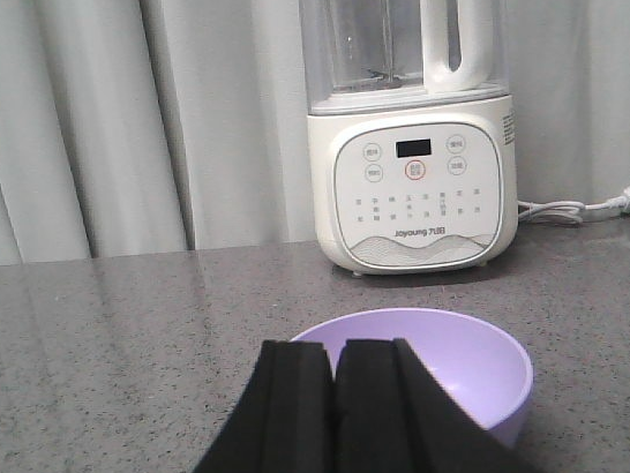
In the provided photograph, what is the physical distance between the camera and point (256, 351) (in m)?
0.451

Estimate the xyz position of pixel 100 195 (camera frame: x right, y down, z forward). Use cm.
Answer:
(-27.7, -5.3, 75.6)

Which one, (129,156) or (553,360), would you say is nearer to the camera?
(553,360)

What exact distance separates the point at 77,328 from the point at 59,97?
33.4 centimetres

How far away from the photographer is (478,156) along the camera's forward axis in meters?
0.490

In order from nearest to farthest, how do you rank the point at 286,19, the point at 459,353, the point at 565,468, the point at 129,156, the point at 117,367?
the point at 565,468
the point at 459,353
the point at 117,367
the point at 286,19
the point at 129,156

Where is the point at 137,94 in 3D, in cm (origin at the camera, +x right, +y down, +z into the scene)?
(-21.2, -17.1, 69.6)

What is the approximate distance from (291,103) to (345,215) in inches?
8.62

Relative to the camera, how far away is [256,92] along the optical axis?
2.279 ft

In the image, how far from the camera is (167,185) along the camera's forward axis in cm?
72.7

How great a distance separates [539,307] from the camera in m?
0.462

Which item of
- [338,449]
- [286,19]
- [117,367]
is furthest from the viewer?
[286,19]

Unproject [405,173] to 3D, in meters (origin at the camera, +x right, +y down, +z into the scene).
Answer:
(0.079, -0.055, 0.498)

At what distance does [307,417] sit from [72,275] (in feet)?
2.246

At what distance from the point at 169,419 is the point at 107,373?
97 millimetres

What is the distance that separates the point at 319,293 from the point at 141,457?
241 millimetres

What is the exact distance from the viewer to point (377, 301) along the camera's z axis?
51.1 centimetres

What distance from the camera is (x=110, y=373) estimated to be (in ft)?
1.472

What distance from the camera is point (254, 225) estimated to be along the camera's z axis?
2.393 feet

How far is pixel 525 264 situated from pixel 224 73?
0.404 m

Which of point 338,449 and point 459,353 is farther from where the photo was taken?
point 459,353

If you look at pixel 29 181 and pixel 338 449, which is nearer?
pixel 338 449

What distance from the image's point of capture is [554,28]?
0.636 meters
